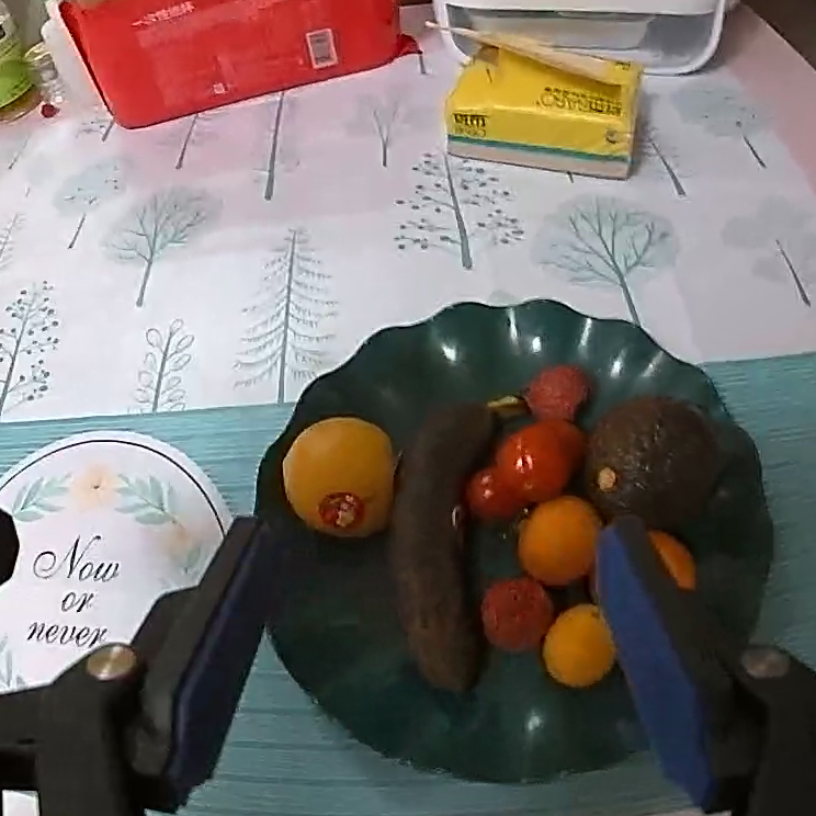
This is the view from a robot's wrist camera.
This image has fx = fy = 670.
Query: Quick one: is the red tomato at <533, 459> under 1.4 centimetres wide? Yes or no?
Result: no
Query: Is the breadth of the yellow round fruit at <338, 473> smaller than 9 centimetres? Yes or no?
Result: yes
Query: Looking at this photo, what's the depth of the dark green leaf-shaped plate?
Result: around 24.0 centimetres
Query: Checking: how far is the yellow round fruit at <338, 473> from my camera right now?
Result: around 27.8 centimetres
